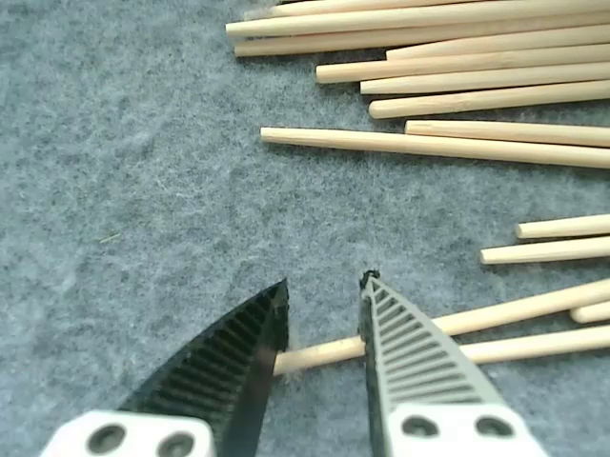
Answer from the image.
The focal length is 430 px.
The camera sees the surface at (286, 418) at a depth of 13.2 centimetres.
The range from the camera to the surface at (86, 226) is 14.1 centimetres.
Between the surface at (278, 59) and the surface at (376, 356), the lens is nearest to the surface at (376, 356).
Comparing how far the surface at (434, 423) and the surface at (1, 181) are from the camera, the farther is the surface at (1, 181).
The surface at (534, 105) appears at a camera distance of 13.6 centimetres.
